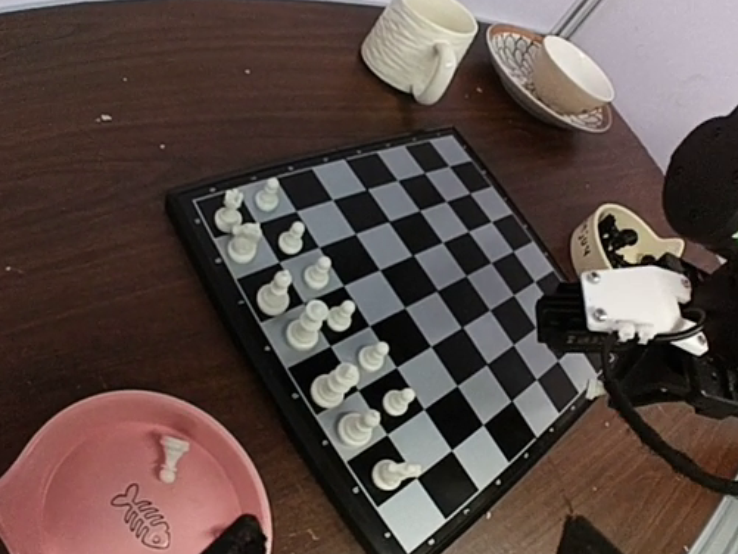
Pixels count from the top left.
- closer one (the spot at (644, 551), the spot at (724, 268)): the spot at (724, 268)
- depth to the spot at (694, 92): 65 cm
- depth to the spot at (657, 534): 34 cm
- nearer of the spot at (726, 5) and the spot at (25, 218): the spot at (25, 218)
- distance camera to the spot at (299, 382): 28 cm
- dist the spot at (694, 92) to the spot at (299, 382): 77 cm
